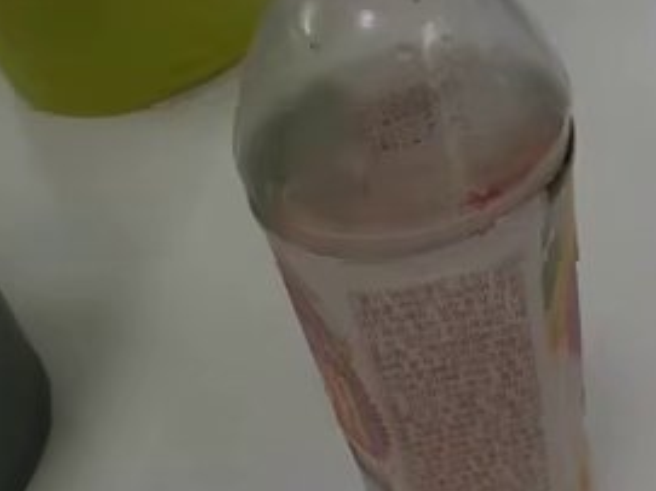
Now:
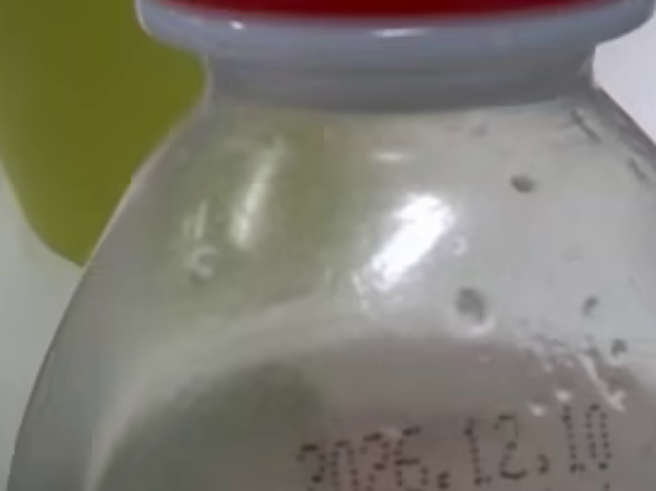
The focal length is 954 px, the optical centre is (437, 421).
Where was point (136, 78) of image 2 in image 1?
out of view
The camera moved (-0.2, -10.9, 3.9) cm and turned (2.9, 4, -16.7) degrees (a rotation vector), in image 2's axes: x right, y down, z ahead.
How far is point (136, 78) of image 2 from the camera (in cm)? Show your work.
In image 1: out of view, so can't triangulate
Depth ≈ 34.3 cm
